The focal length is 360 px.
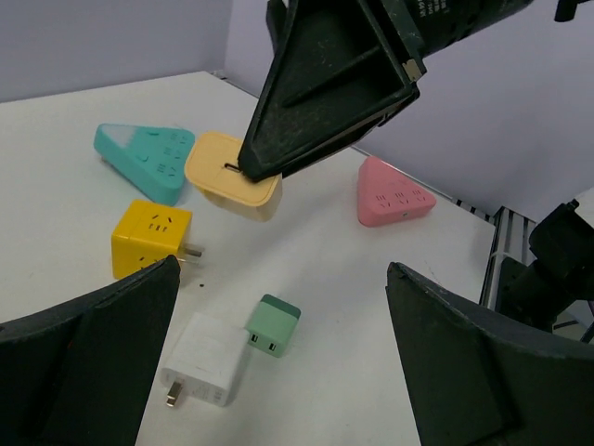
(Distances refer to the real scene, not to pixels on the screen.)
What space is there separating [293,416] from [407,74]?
0.269m

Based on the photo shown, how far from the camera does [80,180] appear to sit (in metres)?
0.439

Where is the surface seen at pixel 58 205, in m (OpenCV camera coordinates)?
(-0.264, -0.022, 0.399)

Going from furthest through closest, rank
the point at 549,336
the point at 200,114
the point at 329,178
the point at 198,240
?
the point at 200,114 → the point at 329,178 → the point at 198,240 → the point at 549,336

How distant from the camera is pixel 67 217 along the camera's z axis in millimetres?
390

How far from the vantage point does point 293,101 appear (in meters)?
0.159

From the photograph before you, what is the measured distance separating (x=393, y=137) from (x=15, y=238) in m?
0.656

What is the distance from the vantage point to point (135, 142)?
456mm

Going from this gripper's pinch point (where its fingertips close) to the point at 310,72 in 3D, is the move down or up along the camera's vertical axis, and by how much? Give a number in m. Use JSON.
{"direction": "up", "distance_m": 0.086}

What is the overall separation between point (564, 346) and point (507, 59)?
26.88 inches

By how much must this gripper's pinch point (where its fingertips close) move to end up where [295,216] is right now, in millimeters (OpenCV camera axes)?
(6, -29, 354)

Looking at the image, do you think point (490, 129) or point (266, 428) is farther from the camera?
point (490, 129)

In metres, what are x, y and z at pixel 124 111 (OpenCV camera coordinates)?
(-0.281, -0.188, 0.593)

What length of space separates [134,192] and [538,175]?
68.0 cm

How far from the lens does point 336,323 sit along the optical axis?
1.256 ft

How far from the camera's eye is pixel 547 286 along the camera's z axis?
430mm

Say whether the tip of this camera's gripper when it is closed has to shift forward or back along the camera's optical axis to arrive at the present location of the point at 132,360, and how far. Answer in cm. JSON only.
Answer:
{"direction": "back", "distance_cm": 4.0}

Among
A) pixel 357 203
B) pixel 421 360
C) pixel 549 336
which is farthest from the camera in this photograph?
pixel 357 203

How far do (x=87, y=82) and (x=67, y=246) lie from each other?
0.387 m

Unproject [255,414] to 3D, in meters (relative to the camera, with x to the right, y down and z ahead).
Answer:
(-0.032, 0.153, 0.291)

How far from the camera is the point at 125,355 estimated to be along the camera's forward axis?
10.5 cm

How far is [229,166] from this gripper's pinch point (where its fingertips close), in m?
0.052

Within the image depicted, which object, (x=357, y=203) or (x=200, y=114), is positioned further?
(x=200, y=114)

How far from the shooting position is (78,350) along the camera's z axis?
0.083 m

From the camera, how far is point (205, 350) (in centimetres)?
28.9

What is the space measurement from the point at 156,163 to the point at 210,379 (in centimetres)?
28.1

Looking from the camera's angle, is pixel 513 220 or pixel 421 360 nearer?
pixel 421 360
